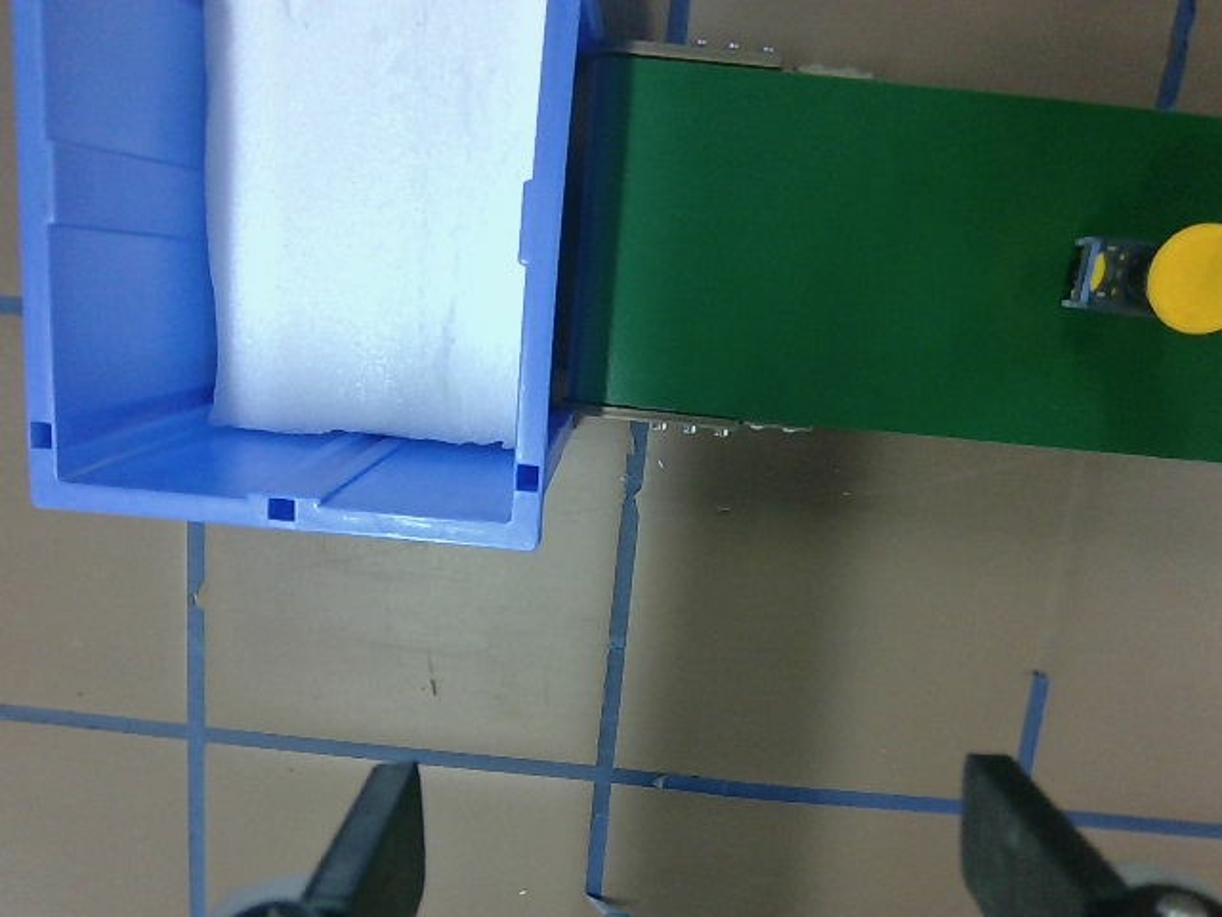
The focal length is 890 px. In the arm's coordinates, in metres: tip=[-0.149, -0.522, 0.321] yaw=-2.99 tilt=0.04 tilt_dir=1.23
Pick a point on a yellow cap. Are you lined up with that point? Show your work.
Yellow cap: at (1186, 268)
Where the gripper would land: (656, 477)
Gap right in the image ≈ 0.197 m
Gap up in the image ≈ 0.098 m
Image right, in the arm's axes = (cos(yaw), sin(yaw)) = (cos(-2.99), sin(-2.99)) = (-0.989, -0.151)
Image up, in the arm's axes = (-sin(yaw), cos(yaw)) = (0.151, -0.989)
Move = gap right × image right + gap up × image up = 0.197 × (-0.989, -0.151) + 0.098 × (0.151, -0.989) = (-0.180, -0.127) m
New position = tip + move = (-0.149, -0.522) + (-0.180, -0.127) = (-0.329, -0.649) m
Distance to move = √((-0.180)² + (-0.127)²) = 0.220 m
Lined up (within 0.02 m)? 0.220 ≥ 0.02, so no
